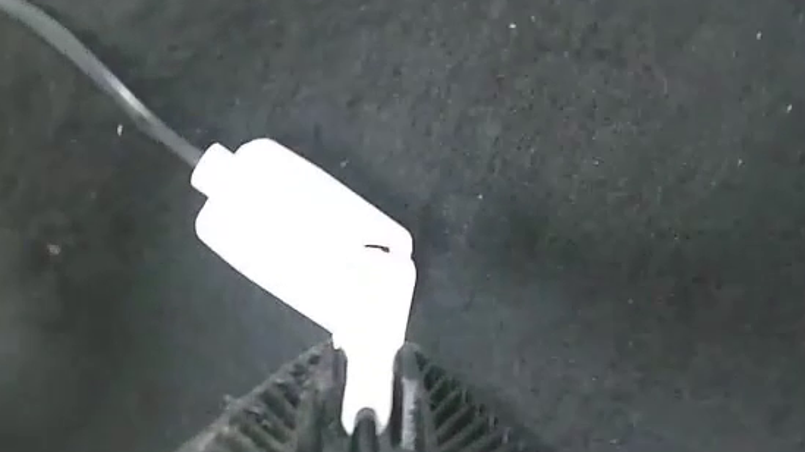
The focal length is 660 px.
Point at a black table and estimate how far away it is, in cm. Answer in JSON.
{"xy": [651, 156], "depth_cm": 17.0}
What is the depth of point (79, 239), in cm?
18.4
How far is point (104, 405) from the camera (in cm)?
19.8
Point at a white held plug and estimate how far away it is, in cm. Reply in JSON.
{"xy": [373, 345], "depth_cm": 13.5}
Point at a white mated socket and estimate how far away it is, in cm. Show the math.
Position in the image: (299, 228)
Endpoints: (280, 300), (388, 217)
Apparent span = √((388 - 280)² + (300 - 217)²) = 136 px
Real span ≈ 3.6 cm
Depth = focal length · real span / apparent span = 660 · 3.6 / 136 = 17.5 cm
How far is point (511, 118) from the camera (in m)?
0.169
